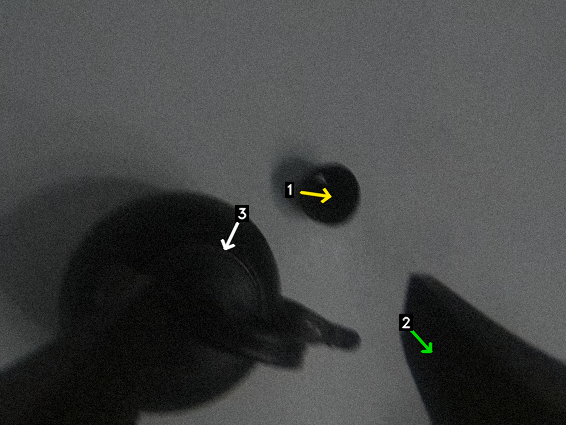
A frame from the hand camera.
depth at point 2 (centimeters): 11.2
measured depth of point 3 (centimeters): 21.3
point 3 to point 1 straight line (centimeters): 12.5
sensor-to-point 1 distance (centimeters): 32.5
